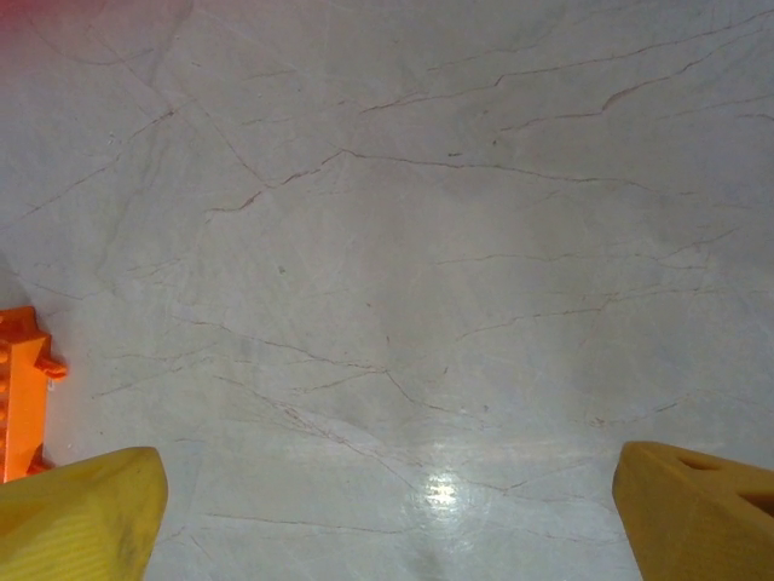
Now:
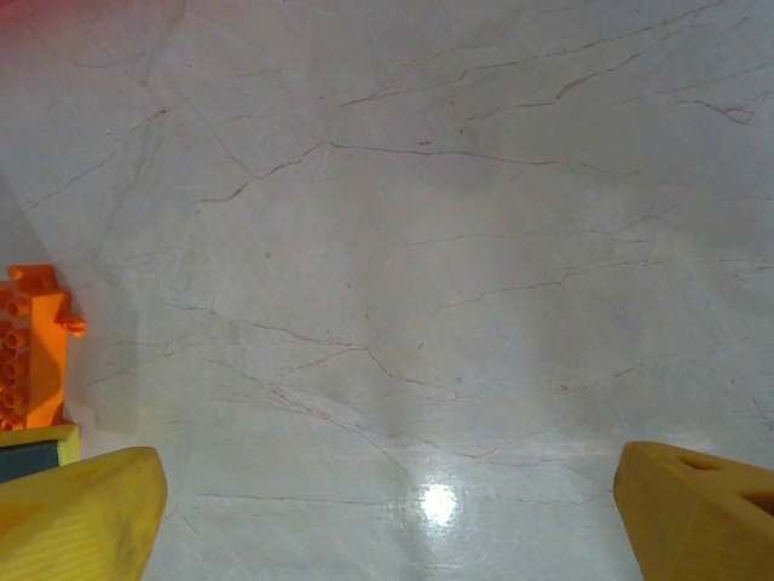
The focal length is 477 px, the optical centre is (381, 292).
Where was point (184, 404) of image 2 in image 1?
[192, 422]
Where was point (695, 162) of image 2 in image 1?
[757, 183]
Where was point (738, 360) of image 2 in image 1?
out of view
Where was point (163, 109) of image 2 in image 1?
[171, 111]
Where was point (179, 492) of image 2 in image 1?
[187, 511]
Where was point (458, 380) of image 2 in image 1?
[485, 409]
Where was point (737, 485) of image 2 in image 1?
on the gripper
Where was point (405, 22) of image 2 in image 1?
[435, 21]
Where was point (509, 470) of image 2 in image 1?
[538, 504]
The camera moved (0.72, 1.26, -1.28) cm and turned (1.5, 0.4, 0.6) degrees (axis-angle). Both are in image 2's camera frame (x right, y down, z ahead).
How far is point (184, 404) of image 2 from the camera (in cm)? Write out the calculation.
Same point in image 1: (192, 422)
Lens distortion: small
With the camera's turn undone = (192, 422) rotated by (-1.5, -0.4, -0.6) degrees = (188, 438)
Shift in y = 438 − 404 = 34 px
Pixels from centre = 438 − 292 = 146 px
Depth = (focal length × move down − pixels from centre × move ahead) / shift = (477 × 1.26 − 146 × (-1.28)) / 34 = (601.02 − (-186.88)) / 34 = 787.9 / 34 = 23.2 cm
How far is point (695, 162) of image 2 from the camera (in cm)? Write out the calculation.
Same point in image 1: (757, 183)
Lens distortion: small
With the camera's turn undone = (757, 183) rotated by (-1.5, -0.4, -0.6) degrees = (748, 193)
Shift in x = 748 − 695 = 53 px
Pixels from centre = 748 − 381 = 367 px
Depth = (focal length × move right − pixels from centre × move ahead) / shift = (477 × 0.72 − 367 × (-1.28)) / 53 = (343.44 − (-469.76)) / 53 = 813.2 / 53 = 15.3 cm
